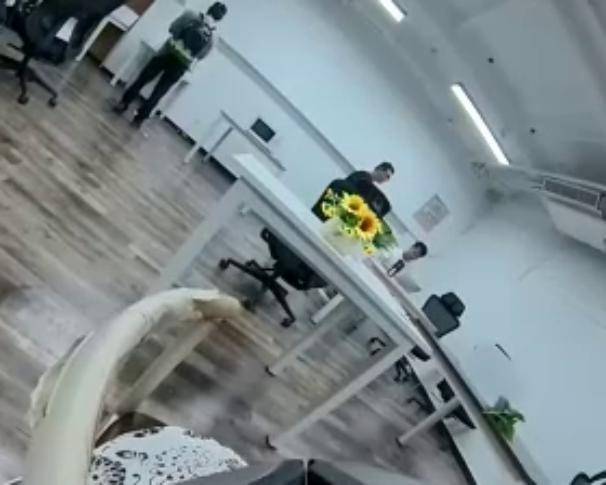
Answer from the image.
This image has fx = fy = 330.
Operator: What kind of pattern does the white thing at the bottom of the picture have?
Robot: A lacy cut-out pattern
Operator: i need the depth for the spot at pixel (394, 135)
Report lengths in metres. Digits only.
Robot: 4.97
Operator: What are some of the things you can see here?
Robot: Tables, office chairs, flowers, people, ceiling lights
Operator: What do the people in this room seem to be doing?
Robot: Possibly working in an office
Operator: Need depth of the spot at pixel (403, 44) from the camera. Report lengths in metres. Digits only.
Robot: 4.33
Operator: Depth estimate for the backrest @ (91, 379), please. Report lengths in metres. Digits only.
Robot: 0.16
